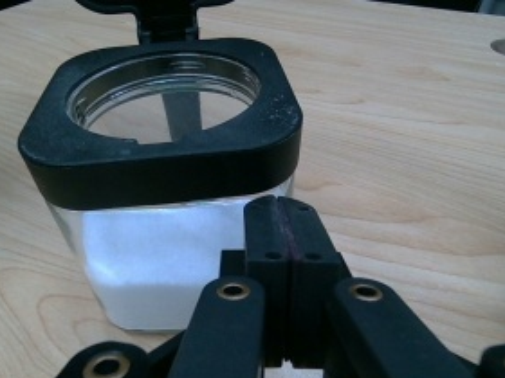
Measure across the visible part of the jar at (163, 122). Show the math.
Actual span ≈ 8.4 cm
Opposite edges: (69, 242), (231, 38)
Span in pixels = √((231 − 69)² + (242 − 38)²) = 260 px
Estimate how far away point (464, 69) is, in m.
0.30
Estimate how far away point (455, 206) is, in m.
0.19
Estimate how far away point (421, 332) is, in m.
0.06
